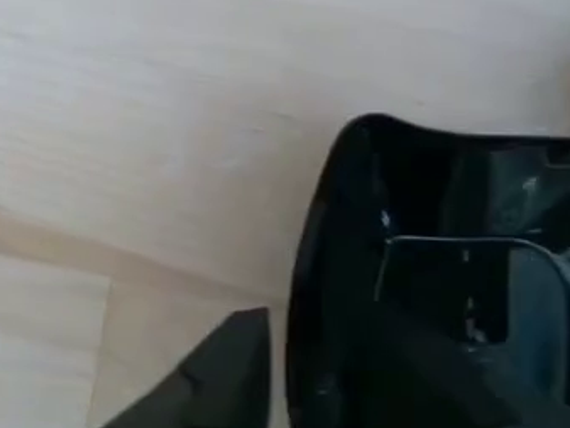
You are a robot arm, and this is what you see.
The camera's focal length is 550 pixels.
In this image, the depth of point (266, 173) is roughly 4.7 inches.
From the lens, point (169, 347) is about 4.9 inches away.
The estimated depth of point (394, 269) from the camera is 3.7 inches.
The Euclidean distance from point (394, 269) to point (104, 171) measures 2.6 inches.
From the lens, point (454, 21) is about 4.6 inches away.
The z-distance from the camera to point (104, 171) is 4.6 inches.
